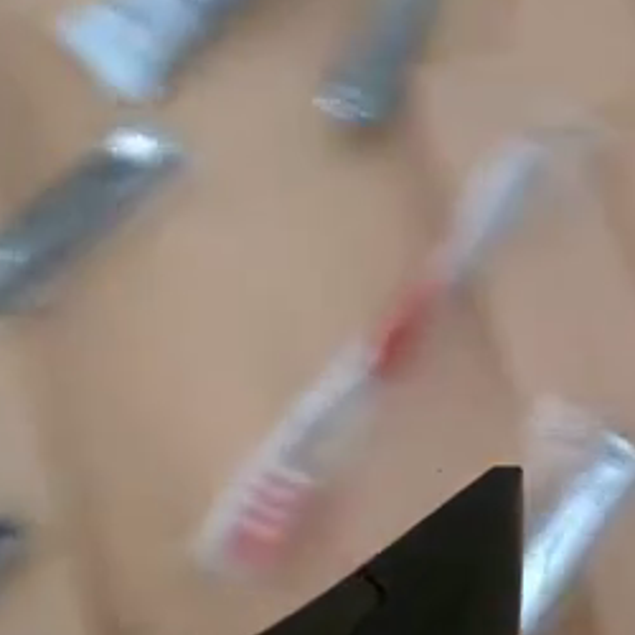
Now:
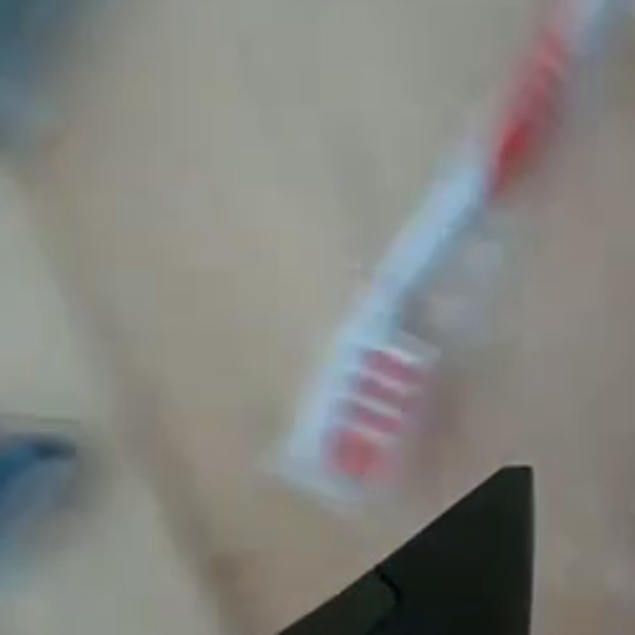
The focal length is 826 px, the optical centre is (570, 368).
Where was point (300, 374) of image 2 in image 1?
[214, 488]
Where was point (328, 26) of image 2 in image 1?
[276, 261]
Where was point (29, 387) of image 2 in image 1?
out of view
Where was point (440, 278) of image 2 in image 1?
[328, 427]
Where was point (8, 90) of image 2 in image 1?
[40, 275]
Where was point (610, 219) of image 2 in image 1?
[449, 399]
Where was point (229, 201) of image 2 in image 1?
[186, 364]
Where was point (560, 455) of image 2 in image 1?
hidden
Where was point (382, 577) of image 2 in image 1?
on the gripper
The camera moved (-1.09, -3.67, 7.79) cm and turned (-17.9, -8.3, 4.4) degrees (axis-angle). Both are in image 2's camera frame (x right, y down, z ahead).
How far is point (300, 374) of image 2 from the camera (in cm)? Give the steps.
Same point in image 1: (214, 488)
Lens distortion: small
With the camera's turn undone = (214, 488) rotated by (17.9, 8.3, -4.4) degrees = (349, 249)
Parallax in y = 249 - 374 = -125 px
Pixels from centre = 249 - 368 = -119 px
Depth = (focal length * move down - pixels from centre * move ahead) / parallax = (826 * (-3.67) - (-119) * 7.79) / (-125) = (-3031.42 - (-927.01)) / (-125) = -2104.41 / (-125) = 16.8 cm
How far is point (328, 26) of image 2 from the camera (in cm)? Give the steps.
Same point in image 1: (276, 261)
Lens distortion: small
With the camera's turn undone = (276, 261) rotated by (17.9, 8.3, -4.4) degrees = (368, 9)
Parallax in x = 368 - 328 = 40 px
Pixels from centre = 368 - 570 = -202 px
Depth = (focal length * move right - pixels from centre * move ahead) / parallax = (826 * (-1.09) - (-202) * 7.79) / 40 = (-900.34 - (-1573.58)) / 40 = 673.24 / 40 = 16.8 cm
